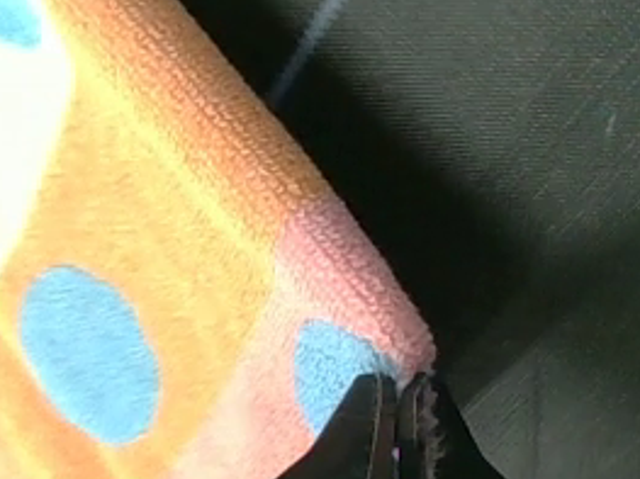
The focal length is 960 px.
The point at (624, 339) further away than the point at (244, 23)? no
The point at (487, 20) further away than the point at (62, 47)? no
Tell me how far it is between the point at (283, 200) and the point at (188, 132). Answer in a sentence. The estimated distance from the point at (188, 132) to the point at (283, 200) is 0.9 in.
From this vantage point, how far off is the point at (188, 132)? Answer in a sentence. The point at (188, 132) appears at a camera distance of 6.6 in.
